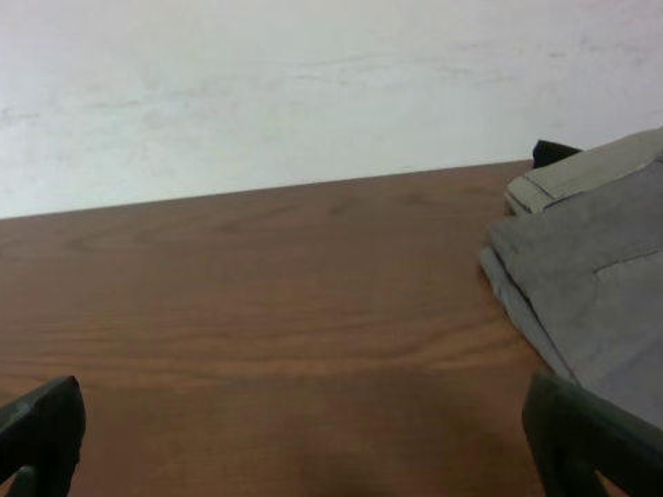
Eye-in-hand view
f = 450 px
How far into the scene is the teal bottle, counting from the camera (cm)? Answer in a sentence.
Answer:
The camera can't see the teal bottle from here.
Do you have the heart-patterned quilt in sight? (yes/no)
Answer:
No.
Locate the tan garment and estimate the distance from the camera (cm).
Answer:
(580, 171), 45.6 cm
